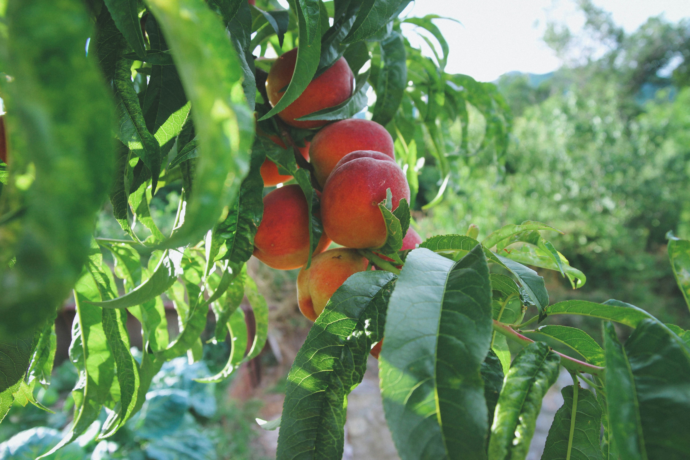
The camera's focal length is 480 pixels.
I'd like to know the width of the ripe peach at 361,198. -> I'd estimate 7.4 cm.
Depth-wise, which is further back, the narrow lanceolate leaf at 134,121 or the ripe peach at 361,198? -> That would be the ripe peach.
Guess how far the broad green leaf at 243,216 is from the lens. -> Around 32.9 cm.
